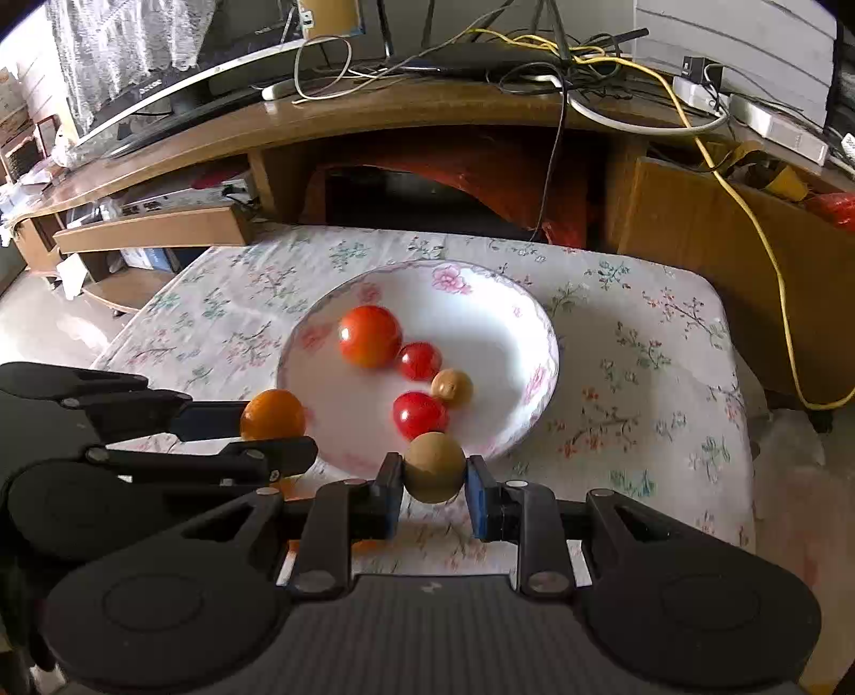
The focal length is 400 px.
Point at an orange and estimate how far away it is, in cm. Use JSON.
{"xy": [273, 415], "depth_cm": 17.5}
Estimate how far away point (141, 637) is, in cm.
3.4
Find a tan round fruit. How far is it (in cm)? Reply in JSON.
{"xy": [434, 466], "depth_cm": 13.5}
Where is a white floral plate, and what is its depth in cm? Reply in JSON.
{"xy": [540, 342], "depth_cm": 25.0}
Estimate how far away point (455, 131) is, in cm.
43.7
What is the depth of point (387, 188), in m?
0.467
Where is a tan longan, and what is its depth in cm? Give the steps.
Pixel: (452, 388)
Opposite edges: (436, 375), (469, 400)
Size in the image = √((469 − 436)² + (400 − 375)²) = 41 px
Real size ≈ 2.5 cm
Depth = focal length × real size / size in the image = 400 × 2.5 / 41 = 24.4 cm
